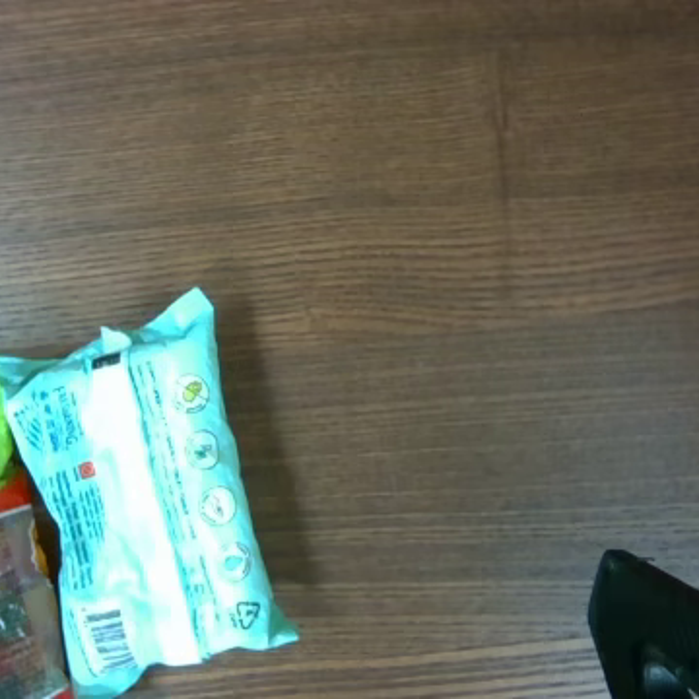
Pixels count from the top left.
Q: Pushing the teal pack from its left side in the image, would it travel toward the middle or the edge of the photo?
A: The middle
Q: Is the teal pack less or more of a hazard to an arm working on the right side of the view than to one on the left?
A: Less
